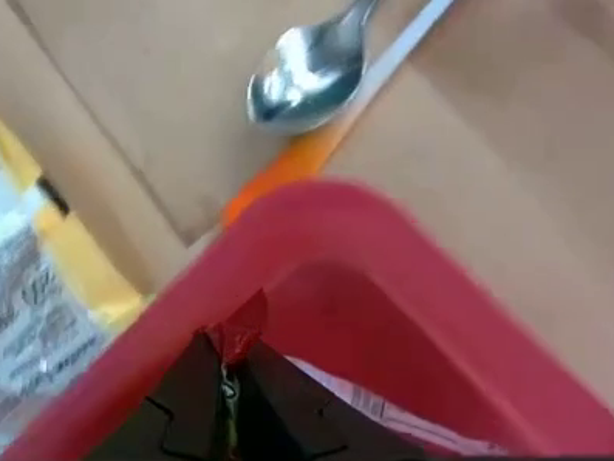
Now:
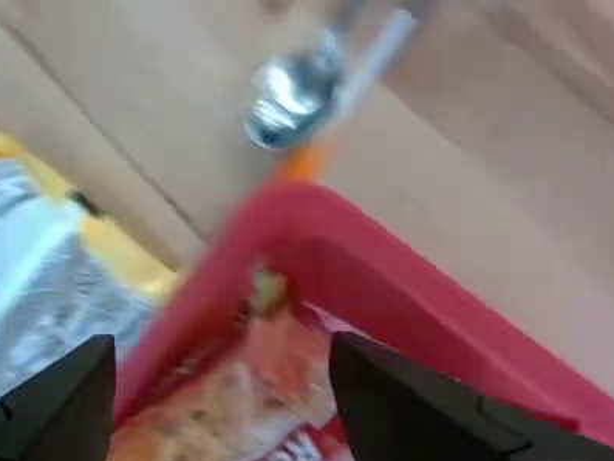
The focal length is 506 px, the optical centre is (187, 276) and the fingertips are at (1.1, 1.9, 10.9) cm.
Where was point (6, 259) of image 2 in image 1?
out of view
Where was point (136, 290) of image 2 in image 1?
[93, 309]
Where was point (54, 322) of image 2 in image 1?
out of view
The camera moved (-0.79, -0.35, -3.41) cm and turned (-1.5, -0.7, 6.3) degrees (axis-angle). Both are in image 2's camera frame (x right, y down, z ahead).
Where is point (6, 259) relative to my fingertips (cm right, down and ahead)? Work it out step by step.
Match in image 1: out of view, so can't triangulate
Depth by eye: about 18.7 cm
Right of the camera = (x - centre x) * depth / focal length = (6 - 187) * 18.7 / 506 = -6.7 cm
Down from the camera = (y - centre y) * depth / focal length = (259 - 276) * 18.7 / 506 = -0.6 cm
Offset = (right, down, depth) - fingertips = (-6.7, -0.6, 18.7) - (1.1, 1.9, 10.9) = (-7.8, -2.5, 7.8) cm
Would closing now pinch that exact spot? no
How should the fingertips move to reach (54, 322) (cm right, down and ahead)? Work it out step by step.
Match in image 1: out of view, so can't triangulate
Depth by eye: about 18.1 cm
Right of the camera = (x - centre x) * depth / focal length = (54 - 187) * 18.1 / 506 = -4.8 cm
Down from the camera = (y - centre y) * depth / focal length = (322 - 276) * 18.1 / 506 = 1.6 cm
Offset = (right, down, depth) - fingertips = (-4.8, 1.6, 18.1) - (1.1, 1.9, 10.9) = (-5.9, -0.3, 7.2) cm
Would closing now pinch that exact spot? no
